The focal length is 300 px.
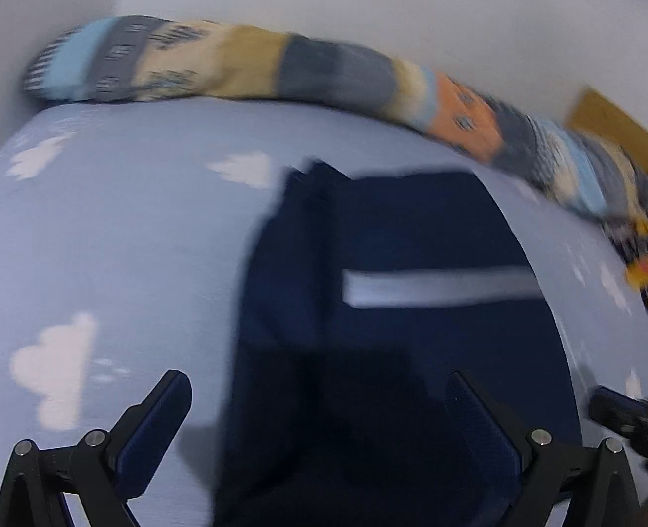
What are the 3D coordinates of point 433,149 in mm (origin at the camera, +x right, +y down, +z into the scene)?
(214, -226, 539)

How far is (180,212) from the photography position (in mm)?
276

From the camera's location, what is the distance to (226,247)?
25.9 cm

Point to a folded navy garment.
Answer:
[383,336]

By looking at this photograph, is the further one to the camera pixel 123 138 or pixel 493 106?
pixel 493 106

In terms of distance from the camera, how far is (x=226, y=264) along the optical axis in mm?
247

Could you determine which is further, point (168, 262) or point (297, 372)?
point (168, 262)

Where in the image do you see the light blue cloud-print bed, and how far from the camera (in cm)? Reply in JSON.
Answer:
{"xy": [111, 257], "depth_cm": 22.2}

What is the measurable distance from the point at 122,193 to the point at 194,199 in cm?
9.0

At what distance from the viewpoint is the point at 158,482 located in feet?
0.419

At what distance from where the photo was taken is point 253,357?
16.1 cm

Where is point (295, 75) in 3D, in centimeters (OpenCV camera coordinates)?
(-4.9, -33.8, 47.0)

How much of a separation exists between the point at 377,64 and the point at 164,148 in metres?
0.412

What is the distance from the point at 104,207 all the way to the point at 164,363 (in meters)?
0.196

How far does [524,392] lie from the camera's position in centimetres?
15.3

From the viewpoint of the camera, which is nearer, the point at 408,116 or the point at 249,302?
the point at 249,302

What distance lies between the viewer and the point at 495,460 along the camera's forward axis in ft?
0.203

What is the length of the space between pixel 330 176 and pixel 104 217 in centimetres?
23.2

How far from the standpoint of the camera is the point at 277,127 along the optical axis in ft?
1.462
